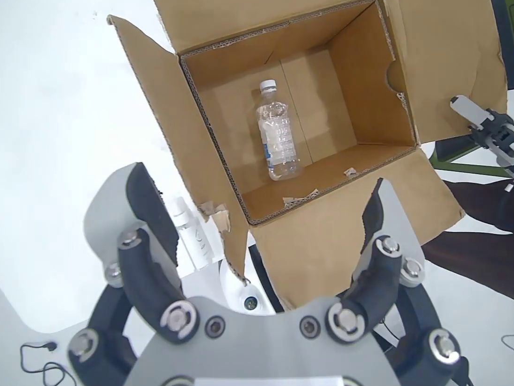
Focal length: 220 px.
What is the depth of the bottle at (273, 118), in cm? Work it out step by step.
True size ≈ 18.1 cm
Edges: (265, 80), (286, 178)
Size in the image = sqrt((286 - 265)^2 + (178 - 80)^2) = 100 px
Distance = focal length * true size / size in the image = 220 * 18.1 / 100 = 39.8 cm
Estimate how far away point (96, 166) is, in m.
0.390
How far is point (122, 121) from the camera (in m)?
0.391
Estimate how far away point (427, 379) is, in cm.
5.6
